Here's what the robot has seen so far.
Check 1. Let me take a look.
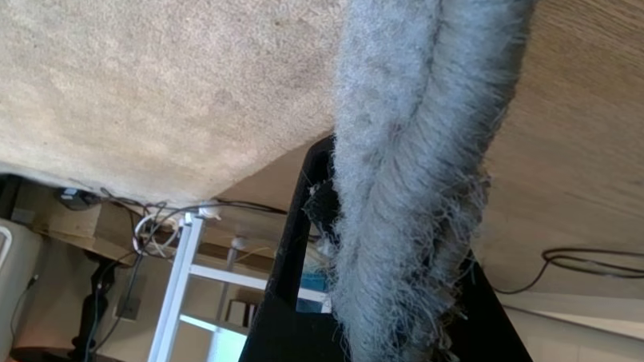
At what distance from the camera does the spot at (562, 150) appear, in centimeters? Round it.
Looks like 48 cm.
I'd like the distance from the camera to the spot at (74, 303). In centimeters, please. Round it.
Looks like 197 cm.
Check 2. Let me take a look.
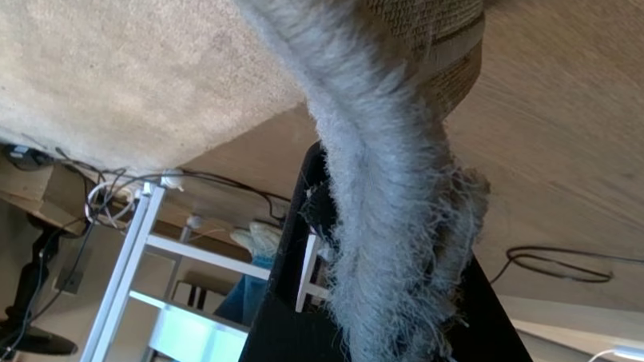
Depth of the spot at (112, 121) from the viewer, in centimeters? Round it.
Close to 91 cm.
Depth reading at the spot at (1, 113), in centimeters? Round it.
It's 110 cm away.
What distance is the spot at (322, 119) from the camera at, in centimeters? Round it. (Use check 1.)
The spot at (322, 119) sits about 53 cm away.
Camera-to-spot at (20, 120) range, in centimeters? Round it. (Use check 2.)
Roughly 112 cm.
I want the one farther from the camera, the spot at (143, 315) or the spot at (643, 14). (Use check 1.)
My answer is the spot at (143, 315).
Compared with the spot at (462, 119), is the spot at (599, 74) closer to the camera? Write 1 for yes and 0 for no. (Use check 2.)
1
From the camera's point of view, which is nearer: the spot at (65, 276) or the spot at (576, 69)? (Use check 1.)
The spot at (576, 69) is closest.
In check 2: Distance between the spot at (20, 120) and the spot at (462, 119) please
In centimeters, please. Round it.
About 101 cm, straight-line.
